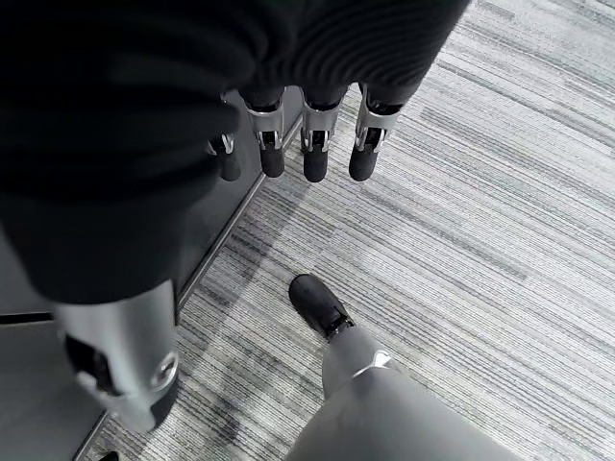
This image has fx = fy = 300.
<question>Less than 1000 millimetres between the lens and point (578, 390)?
A: No
B: Yes</question>
<answer>B: Yes</answer>
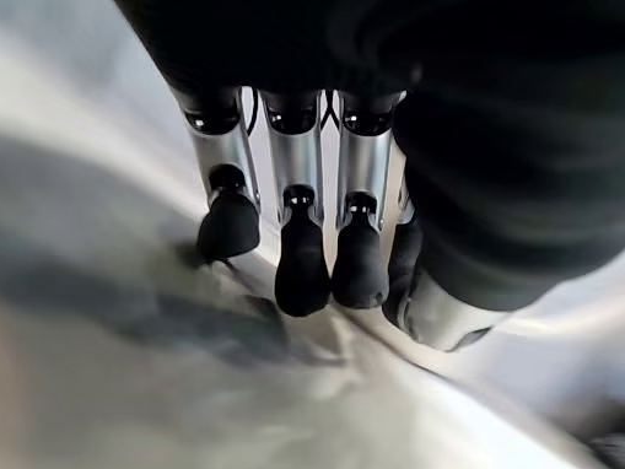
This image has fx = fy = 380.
<question>Less than 60 millimetres between the lens and point (55, 268)?
A: No
B: Yes</question>
<answer>A: No</answer>
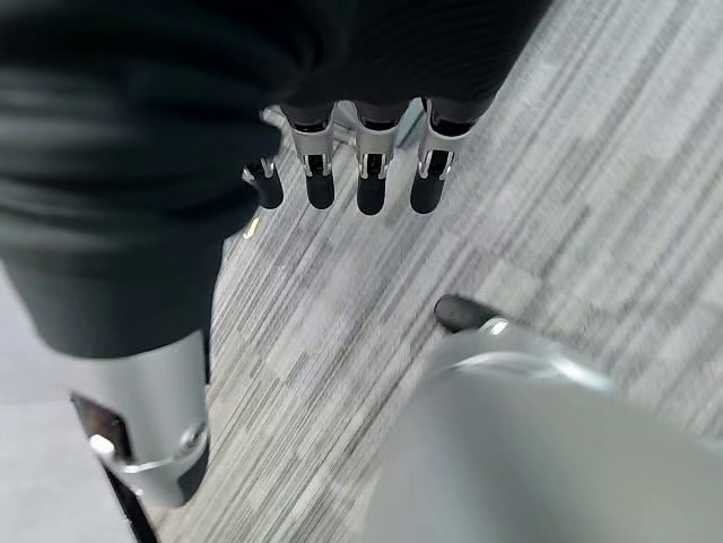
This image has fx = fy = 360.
<question>Less than 1000 millimetres between the lens and point (651, 367)?
A: Yes
B: No</question>
<answer>A: Yes</answer>
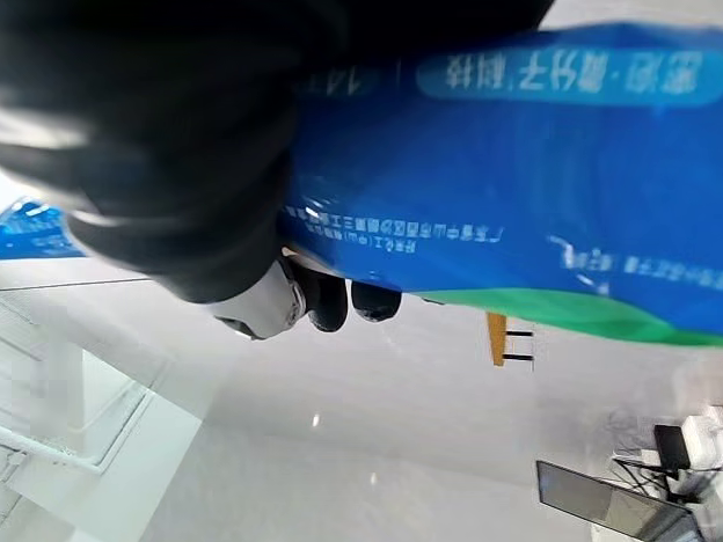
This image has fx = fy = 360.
<question>Less than 50 millimetres between the lens and point (372, 222)?
A: No
B: Yes</question>
<answer>A: No</answer>
